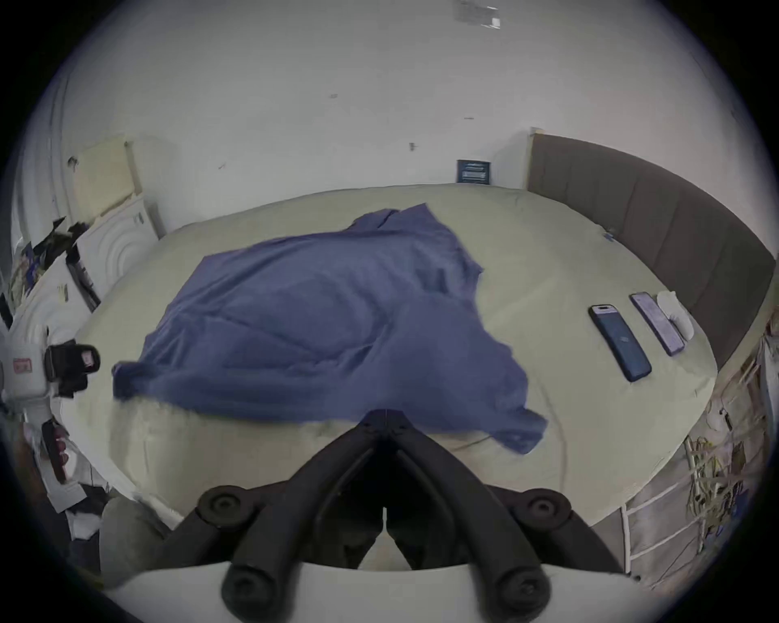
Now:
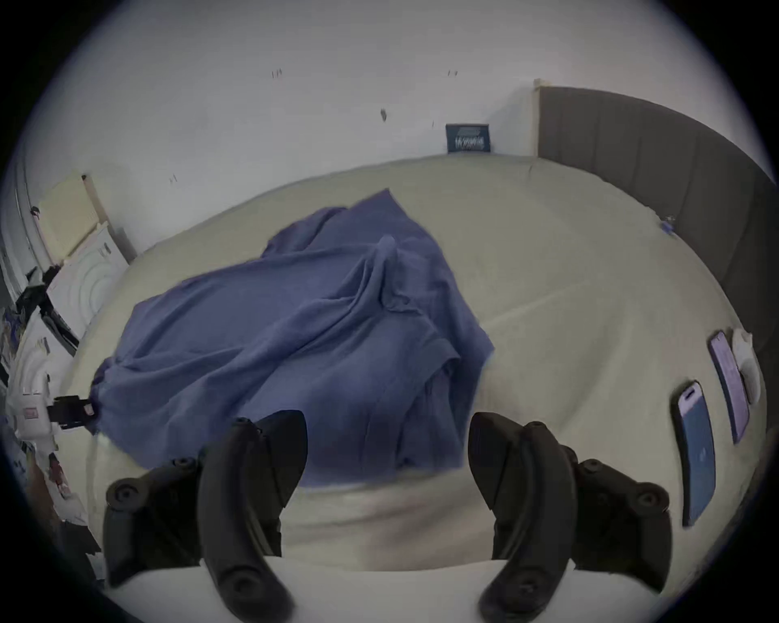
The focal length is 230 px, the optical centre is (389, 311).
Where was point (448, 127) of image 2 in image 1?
[459, 161]
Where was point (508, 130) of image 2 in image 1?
[505, 167]
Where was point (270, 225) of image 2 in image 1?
[334, 215]
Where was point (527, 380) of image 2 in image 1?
[502, 282]
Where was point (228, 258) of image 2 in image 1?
[308, 230]
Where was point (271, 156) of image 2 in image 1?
[318, 165]
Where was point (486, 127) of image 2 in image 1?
[488, 164]
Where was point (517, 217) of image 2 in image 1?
[501, 226]
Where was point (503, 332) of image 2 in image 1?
[490, 267]
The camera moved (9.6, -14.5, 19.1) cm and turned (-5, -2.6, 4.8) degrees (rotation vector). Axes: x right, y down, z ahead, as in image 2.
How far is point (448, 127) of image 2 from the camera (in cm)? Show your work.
In image 1: (459, 161)
Lens distortion: too large to triangulate
Estimated depth ≈ 65.6 cm
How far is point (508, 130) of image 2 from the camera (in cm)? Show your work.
In image 1: (505, 167)
Lens distortion: too large to triangulate
Estimated depth ≈ 64.1 cm
